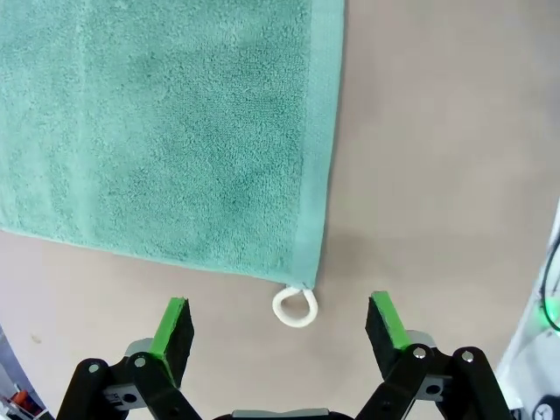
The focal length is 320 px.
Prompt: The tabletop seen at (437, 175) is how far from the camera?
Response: 0.166 meters.

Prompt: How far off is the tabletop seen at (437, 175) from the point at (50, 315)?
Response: 0.375 meters.

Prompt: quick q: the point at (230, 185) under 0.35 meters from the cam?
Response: Yes.

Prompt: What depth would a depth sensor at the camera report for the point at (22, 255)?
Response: 0.247 meters.

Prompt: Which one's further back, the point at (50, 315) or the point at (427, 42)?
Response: The point at (50, 315).

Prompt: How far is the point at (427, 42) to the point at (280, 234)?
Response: 0.142 meters.

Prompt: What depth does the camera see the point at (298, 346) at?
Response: 0.219 meters.

